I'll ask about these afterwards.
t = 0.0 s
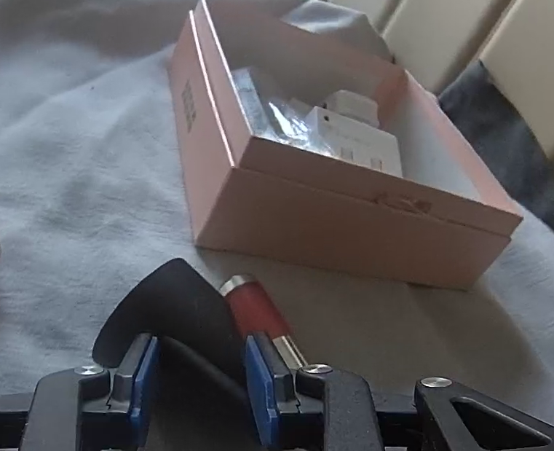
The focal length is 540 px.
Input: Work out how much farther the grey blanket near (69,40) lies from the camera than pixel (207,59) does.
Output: 4.9cm
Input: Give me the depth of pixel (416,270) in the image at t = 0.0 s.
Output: 32.9cm
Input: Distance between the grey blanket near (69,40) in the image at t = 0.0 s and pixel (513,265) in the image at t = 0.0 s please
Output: 38.0cm
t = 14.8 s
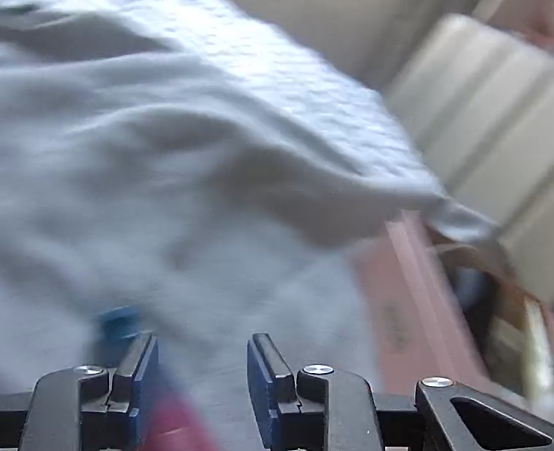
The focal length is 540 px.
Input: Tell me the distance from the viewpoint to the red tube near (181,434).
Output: 20.4cm
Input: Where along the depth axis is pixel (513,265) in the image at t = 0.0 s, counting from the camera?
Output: 39.9cm
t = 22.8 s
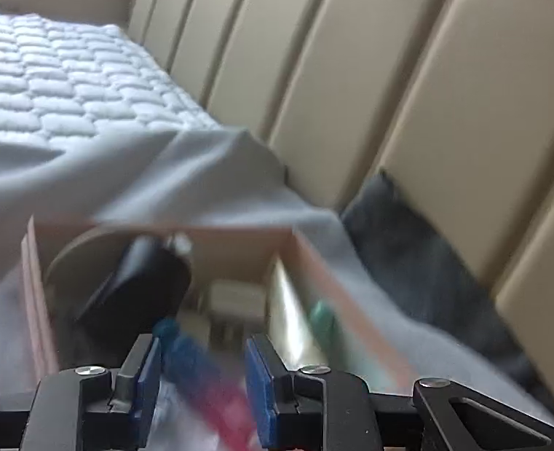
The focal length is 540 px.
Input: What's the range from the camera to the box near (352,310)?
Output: 35.1cm
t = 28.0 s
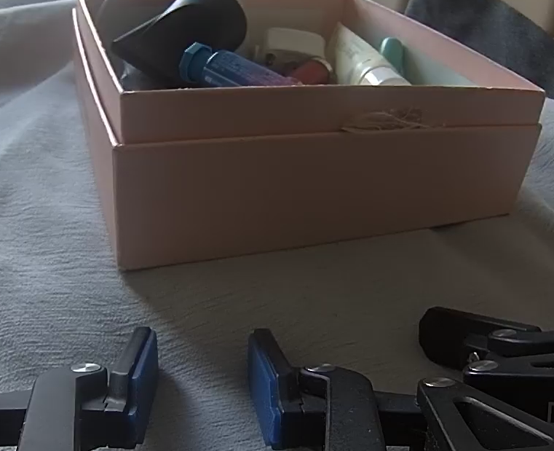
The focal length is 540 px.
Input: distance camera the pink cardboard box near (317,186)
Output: 20.4cm
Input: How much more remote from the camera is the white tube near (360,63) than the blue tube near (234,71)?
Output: 4.6cm
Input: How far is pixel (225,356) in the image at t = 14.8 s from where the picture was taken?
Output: 27.7cm
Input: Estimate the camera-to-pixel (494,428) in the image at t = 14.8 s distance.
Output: 8.3cm
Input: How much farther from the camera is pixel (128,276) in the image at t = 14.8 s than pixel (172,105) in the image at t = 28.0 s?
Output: 11.1cm
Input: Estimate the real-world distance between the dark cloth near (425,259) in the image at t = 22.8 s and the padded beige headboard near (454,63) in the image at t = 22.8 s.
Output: 17.7cm
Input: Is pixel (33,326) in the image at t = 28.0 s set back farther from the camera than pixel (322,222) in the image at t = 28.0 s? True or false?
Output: False
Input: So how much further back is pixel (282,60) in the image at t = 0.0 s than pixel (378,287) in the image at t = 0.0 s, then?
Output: 10.6cm
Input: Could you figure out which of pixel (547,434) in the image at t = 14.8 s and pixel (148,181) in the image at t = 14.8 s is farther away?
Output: Pixel (148,181) in the image at t = 14.8 s
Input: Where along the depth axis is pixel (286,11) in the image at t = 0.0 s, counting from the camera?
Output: 60.4cm
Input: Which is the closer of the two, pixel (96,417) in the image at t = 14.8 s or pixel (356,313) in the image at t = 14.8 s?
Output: Pixel (96,417) in the image at t = 14.8 s
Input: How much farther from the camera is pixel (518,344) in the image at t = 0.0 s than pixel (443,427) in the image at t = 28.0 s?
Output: 23.9cm
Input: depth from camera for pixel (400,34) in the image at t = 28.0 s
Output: 33.1cm
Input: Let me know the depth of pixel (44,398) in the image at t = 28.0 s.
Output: 8.4cm
